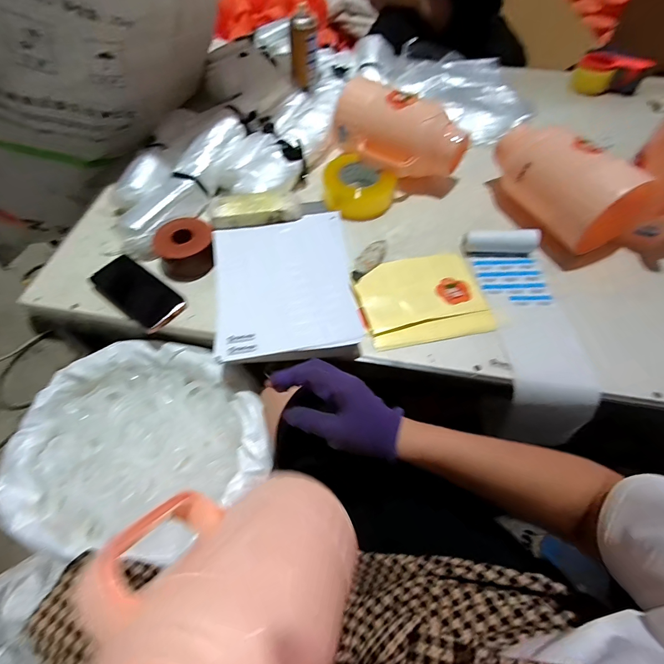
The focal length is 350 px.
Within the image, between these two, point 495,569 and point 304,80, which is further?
point 304,80

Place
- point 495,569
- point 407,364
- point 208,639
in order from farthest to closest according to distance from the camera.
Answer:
point 407,364, point 495,569, point 208,639

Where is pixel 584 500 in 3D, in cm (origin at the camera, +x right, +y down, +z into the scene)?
(24.3, 16.3, 34.0)

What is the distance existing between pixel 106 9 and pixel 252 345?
24.40 inches

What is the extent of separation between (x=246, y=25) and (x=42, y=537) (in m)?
1.818

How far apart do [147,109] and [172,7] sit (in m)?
0.191

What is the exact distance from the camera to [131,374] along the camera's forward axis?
1.874 feet

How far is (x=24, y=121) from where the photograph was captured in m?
0.677

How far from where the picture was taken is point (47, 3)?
55.3 cm

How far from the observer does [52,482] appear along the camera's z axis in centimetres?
49.4

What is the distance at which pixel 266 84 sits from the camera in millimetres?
813

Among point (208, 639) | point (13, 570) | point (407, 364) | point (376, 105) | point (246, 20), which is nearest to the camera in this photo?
point (208, 639)

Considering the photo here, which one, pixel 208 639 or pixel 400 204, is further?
pixel 400 204

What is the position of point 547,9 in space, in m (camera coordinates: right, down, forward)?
(0.698, -1.043, 1.196)

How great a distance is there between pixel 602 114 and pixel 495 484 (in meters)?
0.992

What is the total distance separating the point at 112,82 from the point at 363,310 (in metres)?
0.653

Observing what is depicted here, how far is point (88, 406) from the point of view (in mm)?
551

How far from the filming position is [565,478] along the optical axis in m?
0.346

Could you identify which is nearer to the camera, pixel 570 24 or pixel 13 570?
pixel 13 570

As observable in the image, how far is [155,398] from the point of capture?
23.01 inches

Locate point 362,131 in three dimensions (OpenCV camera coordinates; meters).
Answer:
(0.056, -0.375, 0.676)

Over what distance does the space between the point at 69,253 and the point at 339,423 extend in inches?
23.53

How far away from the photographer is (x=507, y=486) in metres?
0.359
